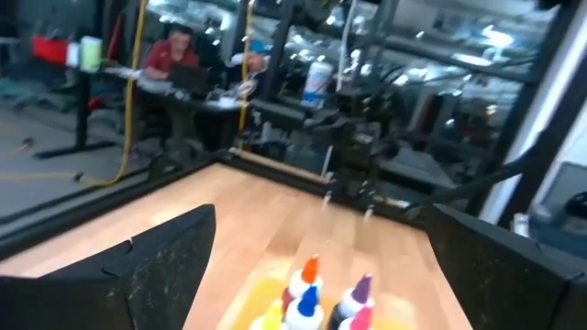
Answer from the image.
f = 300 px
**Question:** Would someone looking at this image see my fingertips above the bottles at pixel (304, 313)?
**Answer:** Yes.

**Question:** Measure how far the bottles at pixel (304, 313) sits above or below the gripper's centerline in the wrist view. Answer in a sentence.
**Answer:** In the eye-in-hand camera, the up/down gap between the gripper's aim and the bottles at pixel (304, 313) is 134 millimeters down.

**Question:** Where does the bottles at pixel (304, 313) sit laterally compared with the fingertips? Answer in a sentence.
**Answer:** To be in line with the bottles at pixel (304, 313), the fingertips should slide 3 millimeters left.

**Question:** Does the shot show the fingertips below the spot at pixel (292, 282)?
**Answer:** No.

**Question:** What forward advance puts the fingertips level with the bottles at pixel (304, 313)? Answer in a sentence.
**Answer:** The forward offset of the bottles at pixel (304, 313) from the gripper's fingertips along the gripper's pointing direction is 85 millimeters.

